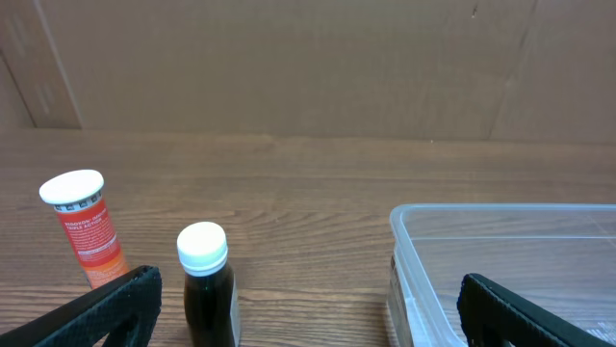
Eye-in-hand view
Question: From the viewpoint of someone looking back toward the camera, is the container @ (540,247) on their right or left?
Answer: left

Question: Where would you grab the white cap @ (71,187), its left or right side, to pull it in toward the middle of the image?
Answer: right

